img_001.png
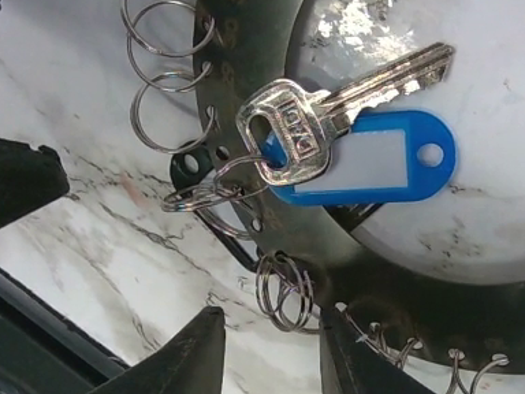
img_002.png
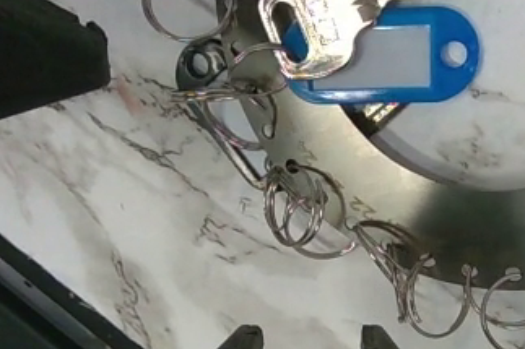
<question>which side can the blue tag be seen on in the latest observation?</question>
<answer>right</answer>
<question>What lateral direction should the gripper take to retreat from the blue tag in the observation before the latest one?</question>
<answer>left</answer>
